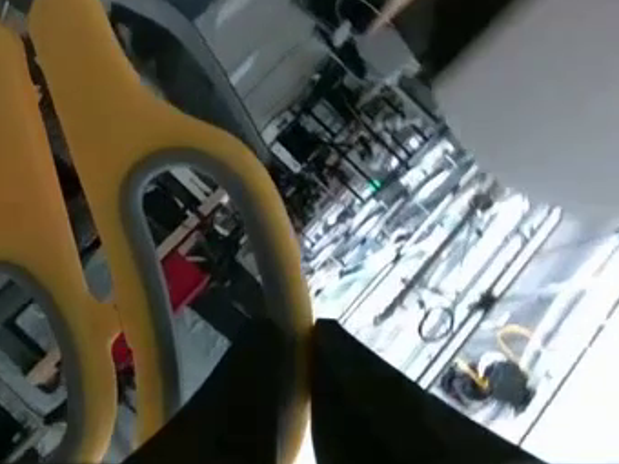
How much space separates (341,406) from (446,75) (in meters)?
0.24

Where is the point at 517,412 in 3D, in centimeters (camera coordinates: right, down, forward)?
(127.3, 112.1, 380.3)

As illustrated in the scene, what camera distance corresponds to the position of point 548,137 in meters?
0.29

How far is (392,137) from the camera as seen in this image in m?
5.33

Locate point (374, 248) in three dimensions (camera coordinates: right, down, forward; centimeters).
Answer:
(51.7, 14.0, 501.9)

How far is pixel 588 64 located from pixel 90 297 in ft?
0.76

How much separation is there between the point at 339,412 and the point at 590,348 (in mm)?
4103

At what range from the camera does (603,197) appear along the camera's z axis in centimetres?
30.5

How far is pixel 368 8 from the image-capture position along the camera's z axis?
307.0 centimetres

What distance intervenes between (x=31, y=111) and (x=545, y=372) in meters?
4.16

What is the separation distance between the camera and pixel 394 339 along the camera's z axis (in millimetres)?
4743

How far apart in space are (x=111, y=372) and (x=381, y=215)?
5006mm

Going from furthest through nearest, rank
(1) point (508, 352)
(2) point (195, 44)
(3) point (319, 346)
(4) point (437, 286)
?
(4) point (437, 286) → (1) point (508, 352) → (2) point (195, 44) → (3) point (319, 346)

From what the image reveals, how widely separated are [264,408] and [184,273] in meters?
2.54

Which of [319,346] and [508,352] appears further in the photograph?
[508,352]

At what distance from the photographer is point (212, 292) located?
113.45 inches

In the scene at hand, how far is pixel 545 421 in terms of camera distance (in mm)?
3620

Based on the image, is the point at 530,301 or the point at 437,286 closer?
the point at 530,301

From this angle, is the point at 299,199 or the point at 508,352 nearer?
the point at 508,352

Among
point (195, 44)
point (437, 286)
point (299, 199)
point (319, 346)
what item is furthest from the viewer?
point (299, 199)

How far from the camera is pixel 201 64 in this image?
4.620 feet

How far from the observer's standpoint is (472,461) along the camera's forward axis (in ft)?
0.20

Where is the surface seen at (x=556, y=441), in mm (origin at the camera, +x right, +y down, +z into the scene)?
(1390, 1199, 3524)
